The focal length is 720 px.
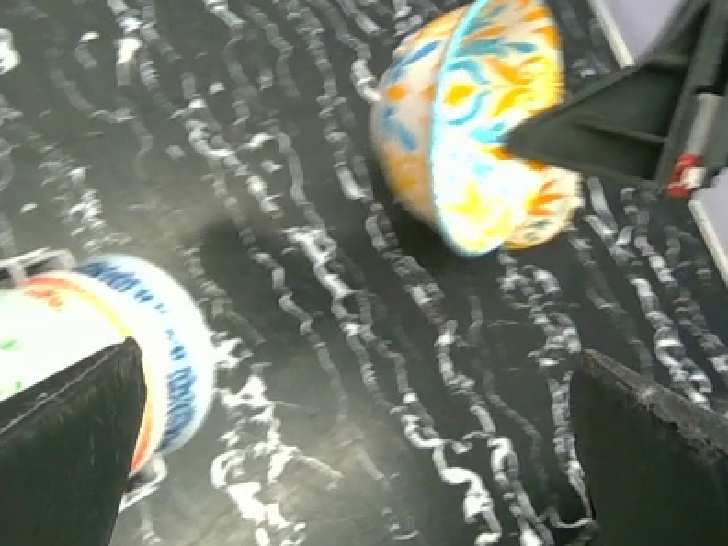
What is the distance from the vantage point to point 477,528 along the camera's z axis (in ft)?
1.80

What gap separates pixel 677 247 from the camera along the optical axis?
70.2cm

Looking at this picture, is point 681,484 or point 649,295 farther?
point 649,295

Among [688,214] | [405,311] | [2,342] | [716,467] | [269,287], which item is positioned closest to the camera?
[716,467]

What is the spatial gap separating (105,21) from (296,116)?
147 millimetres

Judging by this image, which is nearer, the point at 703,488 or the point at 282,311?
the point at 703,488

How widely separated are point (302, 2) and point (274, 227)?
0.18 metres

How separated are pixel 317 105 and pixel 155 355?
0.888 ft

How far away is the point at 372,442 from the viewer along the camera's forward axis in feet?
1.71

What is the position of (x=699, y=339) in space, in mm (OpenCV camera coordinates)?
(324, 64, 694)

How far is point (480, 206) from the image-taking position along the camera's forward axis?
0.37 meters

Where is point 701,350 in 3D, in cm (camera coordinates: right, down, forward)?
(32.4, 7.4, 69.2)

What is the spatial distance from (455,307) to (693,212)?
312 mm

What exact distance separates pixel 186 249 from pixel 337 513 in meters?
0.21

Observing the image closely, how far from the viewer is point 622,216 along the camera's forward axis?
677mm

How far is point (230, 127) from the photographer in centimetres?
51.6

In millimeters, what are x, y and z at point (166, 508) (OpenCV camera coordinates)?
(-124, 148, 452)

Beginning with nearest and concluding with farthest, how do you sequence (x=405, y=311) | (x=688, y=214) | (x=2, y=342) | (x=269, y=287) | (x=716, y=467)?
(x=716, y=467)
(x=2, y=342)
(x=269, y=287)
(x=405, y=311)
(x=688, y=214)

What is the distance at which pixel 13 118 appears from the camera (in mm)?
452

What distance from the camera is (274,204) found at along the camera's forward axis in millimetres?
521

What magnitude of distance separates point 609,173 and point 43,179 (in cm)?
33.8

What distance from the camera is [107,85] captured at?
48.2 centimetres

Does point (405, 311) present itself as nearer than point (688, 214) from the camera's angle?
Yes
